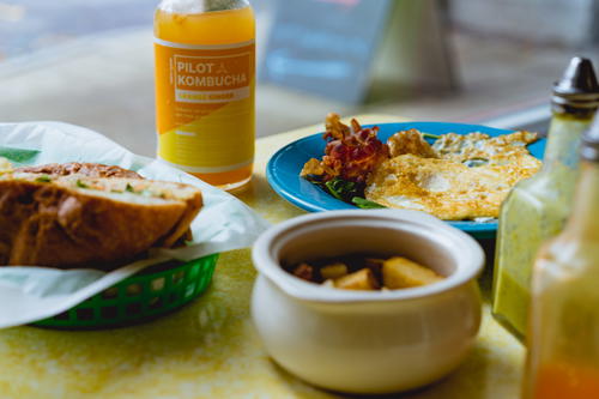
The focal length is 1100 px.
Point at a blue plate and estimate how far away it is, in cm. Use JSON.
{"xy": [326, 201], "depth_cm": 79.9}
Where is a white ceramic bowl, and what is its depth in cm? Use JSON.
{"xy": [367, 318], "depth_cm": 57.7}
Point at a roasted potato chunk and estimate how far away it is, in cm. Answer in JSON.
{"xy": [406, 273], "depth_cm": 62.3}
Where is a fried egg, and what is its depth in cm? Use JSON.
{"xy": [453, 174], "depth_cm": 88.0}
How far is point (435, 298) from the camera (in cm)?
58.4
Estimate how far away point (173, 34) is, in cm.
83.8
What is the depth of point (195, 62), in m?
0.826
